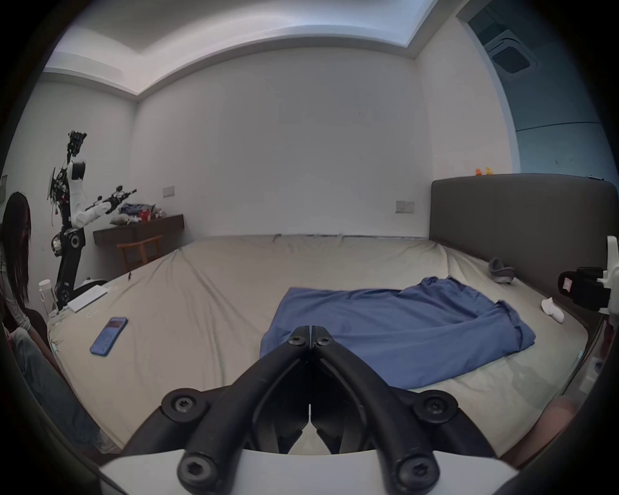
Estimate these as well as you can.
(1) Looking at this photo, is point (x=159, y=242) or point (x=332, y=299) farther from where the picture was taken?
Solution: Point (x=159, y=242)
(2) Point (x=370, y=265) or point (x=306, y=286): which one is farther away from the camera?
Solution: Point (x=370, y=265)
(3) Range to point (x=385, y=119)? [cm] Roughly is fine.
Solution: 120 centimetres
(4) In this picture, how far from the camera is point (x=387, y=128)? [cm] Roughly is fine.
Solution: 122 centimetres
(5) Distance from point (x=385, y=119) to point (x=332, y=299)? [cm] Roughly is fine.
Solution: 150 centimetres
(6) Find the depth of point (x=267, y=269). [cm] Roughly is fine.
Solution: 77 centimetres
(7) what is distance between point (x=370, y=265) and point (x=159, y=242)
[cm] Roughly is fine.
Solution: 173 centimetres
